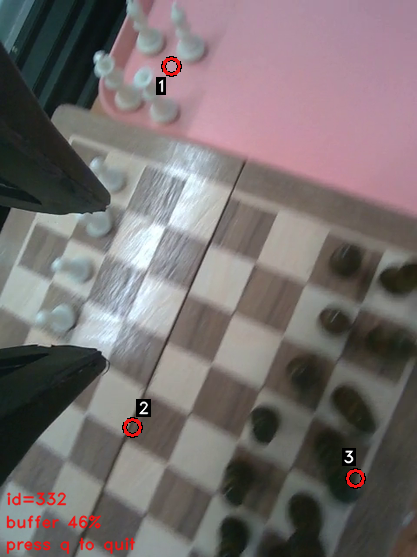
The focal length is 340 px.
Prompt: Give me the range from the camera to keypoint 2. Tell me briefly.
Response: That's 195 mm.

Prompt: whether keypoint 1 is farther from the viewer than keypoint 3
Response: Yes

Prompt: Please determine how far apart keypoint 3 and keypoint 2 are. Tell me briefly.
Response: About 121 mm.

